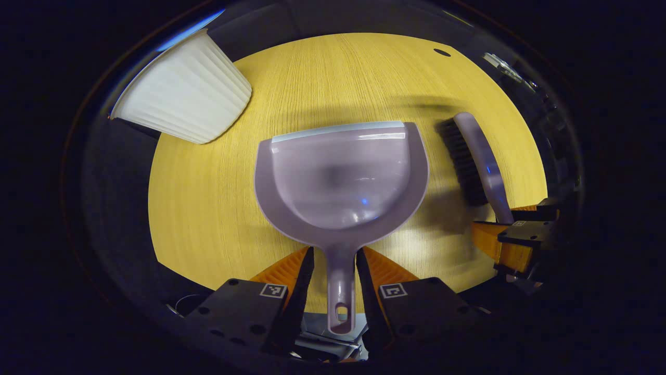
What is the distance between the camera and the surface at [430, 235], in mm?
157
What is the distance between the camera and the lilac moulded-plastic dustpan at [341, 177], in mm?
161
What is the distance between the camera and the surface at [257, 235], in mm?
187
